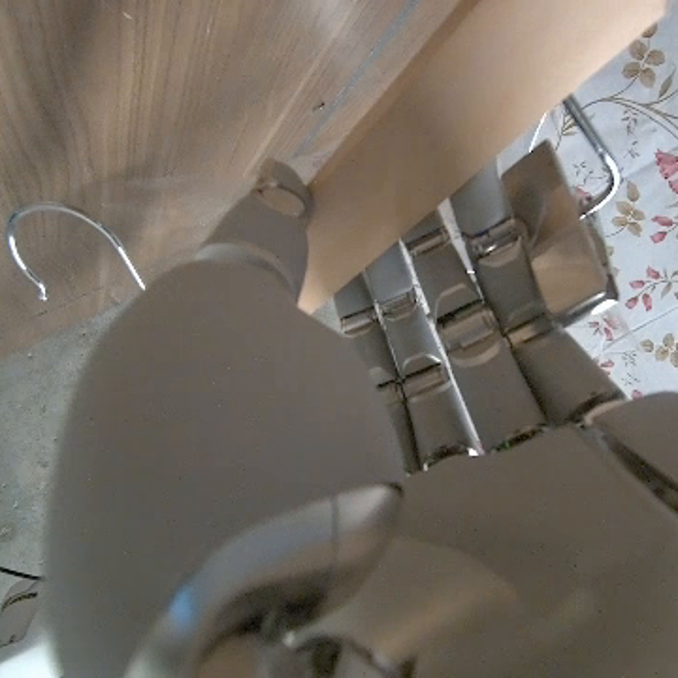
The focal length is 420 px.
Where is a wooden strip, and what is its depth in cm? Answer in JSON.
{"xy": [515, 49], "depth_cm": 9.1}
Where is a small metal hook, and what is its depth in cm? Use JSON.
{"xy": [32, 208], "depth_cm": 32.3}
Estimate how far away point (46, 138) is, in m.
0.26
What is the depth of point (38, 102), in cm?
22.7
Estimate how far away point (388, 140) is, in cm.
10.4
